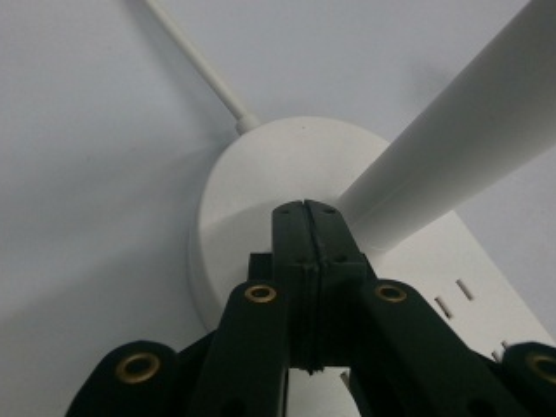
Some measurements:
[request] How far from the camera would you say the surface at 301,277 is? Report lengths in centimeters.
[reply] Its depth is about 7.6 cm.
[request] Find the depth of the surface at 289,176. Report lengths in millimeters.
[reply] 129 mm or so.
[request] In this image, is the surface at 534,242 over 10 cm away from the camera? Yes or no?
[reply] yes
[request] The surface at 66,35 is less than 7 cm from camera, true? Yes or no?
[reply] no
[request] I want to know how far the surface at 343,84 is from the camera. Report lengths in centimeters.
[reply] Roughly 20.6 cm.
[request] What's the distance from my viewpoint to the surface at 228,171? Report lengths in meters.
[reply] That's 0.123 m.
